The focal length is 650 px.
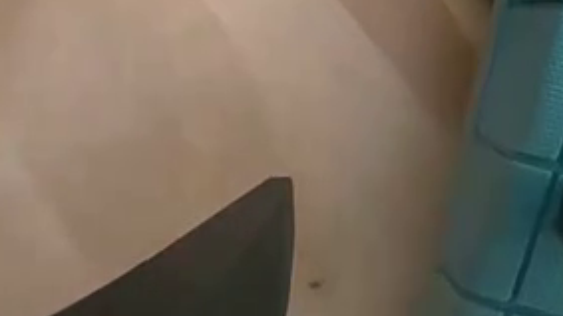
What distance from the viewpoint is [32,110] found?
0.440ft

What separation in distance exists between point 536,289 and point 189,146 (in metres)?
0.07

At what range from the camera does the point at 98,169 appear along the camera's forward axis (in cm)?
13.6

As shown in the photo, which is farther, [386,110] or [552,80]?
[386,110]

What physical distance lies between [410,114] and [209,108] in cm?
4.4

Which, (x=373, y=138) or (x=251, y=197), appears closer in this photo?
(x=251, y=197)

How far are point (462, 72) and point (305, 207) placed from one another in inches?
1.88

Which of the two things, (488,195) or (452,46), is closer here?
(488,195)

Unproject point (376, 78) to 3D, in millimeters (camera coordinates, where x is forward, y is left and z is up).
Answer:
(143, -22, 18)

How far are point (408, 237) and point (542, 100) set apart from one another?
5.6 centimetres

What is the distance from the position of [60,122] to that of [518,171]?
8.8cm

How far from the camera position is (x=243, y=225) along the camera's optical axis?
0.287 feet

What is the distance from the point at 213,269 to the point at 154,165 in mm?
66

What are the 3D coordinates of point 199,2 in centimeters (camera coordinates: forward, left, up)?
(13.7, 1.7, 3.3)

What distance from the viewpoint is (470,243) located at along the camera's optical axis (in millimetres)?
111

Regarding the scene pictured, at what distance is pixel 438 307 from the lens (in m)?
0.12

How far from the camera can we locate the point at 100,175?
5.36 inches

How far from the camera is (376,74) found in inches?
5.63

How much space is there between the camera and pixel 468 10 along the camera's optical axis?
14.5 cm

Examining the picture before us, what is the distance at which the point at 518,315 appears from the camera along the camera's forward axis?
0.11 meters

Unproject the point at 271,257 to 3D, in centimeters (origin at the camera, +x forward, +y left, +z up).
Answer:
(9.1, 0.1, -1.3)
